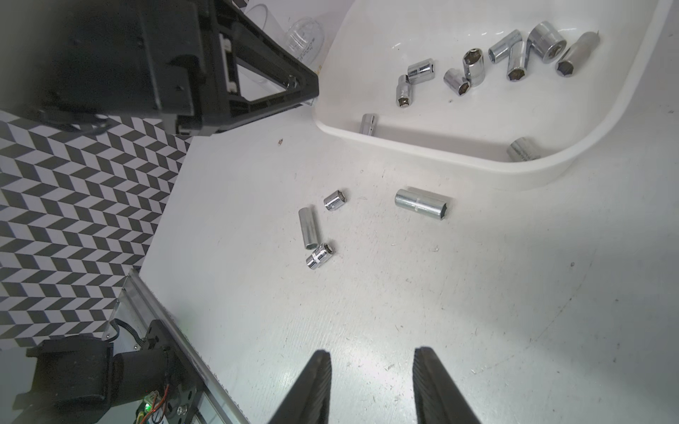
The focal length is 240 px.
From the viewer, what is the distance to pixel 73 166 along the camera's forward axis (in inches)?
17.23

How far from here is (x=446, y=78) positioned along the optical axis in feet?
0.76

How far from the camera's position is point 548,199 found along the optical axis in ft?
0.58

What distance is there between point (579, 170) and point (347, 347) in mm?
230

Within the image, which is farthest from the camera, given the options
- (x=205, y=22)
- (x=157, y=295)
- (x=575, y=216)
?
(x=157, y=295)

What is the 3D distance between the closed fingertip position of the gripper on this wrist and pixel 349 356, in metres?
0.15

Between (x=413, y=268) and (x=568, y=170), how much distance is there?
133mm

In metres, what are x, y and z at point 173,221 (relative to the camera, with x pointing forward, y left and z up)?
(0.476, 0.356, -0.005)

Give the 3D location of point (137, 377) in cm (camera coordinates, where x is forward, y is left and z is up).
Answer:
(30.6, 27.7, -19.1)

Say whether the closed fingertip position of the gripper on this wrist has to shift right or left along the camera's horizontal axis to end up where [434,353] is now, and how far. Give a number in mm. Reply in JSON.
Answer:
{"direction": "right", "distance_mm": 25}

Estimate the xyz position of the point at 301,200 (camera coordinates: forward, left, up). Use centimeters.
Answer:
(30.3, 6.2, 2.3)

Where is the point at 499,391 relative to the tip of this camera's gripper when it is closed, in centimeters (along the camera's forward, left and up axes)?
(6.9, -9.7, -6.0)

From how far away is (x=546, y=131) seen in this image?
0.18m

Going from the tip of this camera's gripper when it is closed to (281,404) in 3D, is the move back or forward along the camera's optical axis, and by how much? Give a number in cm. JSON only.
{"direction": "back", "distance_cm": 2.9}

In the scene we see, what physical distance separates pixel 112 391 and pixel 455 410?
41.4cm

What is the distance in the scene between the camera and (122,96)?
121 millimetres

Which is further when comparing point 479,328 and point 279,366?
point 279,366

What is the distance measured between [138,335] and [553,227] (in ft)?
1.92

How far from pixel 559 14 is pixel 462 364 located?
269 millimetres

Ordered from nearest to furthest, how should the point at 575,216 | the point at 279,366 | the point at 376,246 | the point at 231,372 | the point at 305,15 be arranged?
the point at 575,216
the point at 376,246
the point at 279,366
the point at 231,372
the point at 305,15

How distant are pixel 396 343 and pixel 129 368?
0.35 m

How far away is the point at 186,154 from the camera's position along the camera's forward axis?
20.64 inches

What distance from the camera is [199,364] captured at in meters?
0.33

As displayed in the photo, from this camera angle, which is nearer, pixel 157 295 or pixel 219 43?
pixel 219 43

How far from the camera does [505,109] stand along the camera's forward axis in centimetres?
20.5

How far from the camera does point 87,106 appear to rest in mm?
118

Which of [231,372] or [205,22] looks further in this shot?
[231,372]
